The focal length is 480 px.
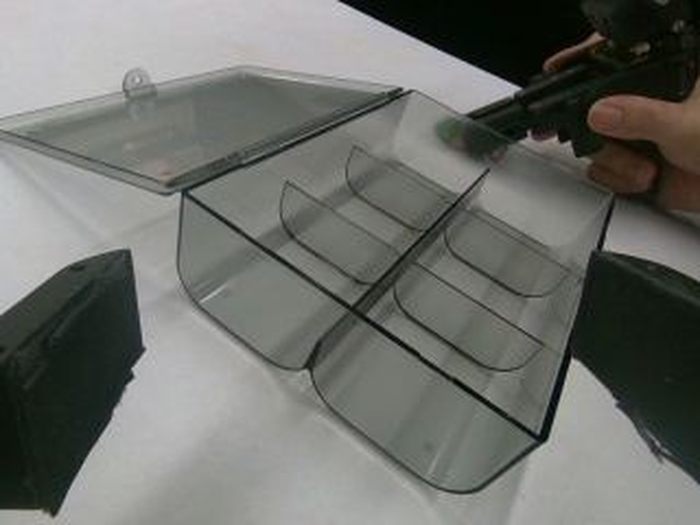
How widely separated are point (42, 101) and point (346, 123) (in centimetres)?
16.1

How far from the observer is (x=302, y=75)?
0.350 meters

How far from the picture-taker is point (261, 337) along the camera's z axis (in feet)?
0.521

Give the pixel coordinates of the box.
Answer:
[412, 272]

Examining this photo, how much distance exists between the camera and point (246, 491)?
5.07 inches

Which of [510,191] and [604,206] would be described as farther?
[510,191]

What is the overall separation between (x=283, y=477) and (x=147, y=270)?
0.092 m

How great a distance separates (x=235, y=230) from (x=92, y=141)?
0.408ft

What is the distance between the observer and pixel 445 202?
0.284 metres

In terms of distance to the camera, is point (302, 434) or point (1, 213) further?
point (1, 213)

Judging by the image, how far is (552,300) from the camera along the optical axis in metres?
0.221

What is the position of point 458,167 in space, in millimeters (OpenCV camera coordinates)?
(63, -56, 285)

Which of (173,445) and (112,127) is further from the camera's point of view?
(112,127)

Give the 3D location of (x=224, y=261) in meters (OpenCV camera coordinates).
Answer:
(-0.040, 0.000, 0.150)

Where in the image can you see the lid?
[180, 121]

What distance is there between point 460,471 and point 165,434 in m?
0.084

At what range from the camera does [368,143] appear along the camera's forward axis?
0.264 meters

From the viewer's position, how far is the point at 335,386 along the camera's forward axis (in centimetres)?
14.8

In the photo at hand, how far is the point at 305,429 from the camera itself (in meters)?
0.149
